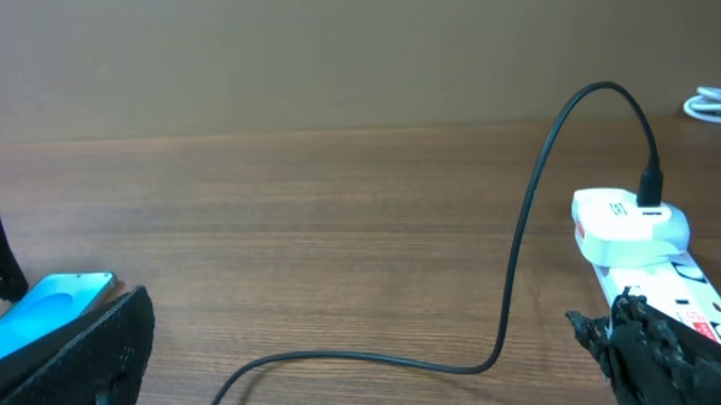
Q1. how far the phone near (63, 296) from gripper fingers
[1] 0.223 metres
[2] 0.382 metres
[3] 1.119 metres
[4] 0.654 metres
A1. [2]

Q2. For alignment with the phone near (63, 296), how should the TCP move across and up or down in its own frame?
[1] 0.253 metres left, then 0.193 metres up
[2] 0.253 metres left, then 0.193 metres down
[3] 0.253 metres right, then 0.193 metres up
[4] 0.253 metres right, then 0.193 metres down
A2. [2]

